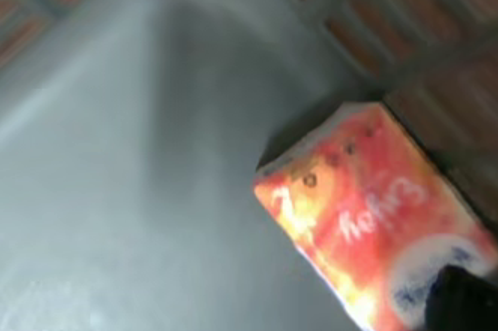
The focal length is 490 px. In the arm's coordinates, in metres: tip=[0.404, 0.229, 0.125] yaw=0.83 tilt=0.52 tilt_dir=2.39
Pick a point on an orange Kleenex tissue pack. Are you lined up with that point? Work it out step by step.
Orange Kleenex tissue pack: at (372, 215)
Spot straight below the gripper: (185, 219)
Gap right in the image ≈ 0.065 m
Gap up in the image ≈ 0.006 m
Image right, in the arm's axes = (cos(yaw), sin(yaw)) = (cos(0.83), sin(0.83)) = (0.675, 0.738)
Image up, in the arm's axes = (-sin(yaw), cos(yaw)) = (-0.738, 0.675)
Move = gap right × image right + gap up × image up = 0.065 × (0.675, 0.738) + 0.006 × (-0.738, 0.675) = (0.039, 0.052) m
New position = tip + move = (0.404, 0.229) + (0.039, 0.052) = (0.443, 0.281) m
Length of the move = √(0.039² + 0.052²) = 0.065 m
Lined up (within 0.02 m)? 0.065 ≥ 0.02, so no
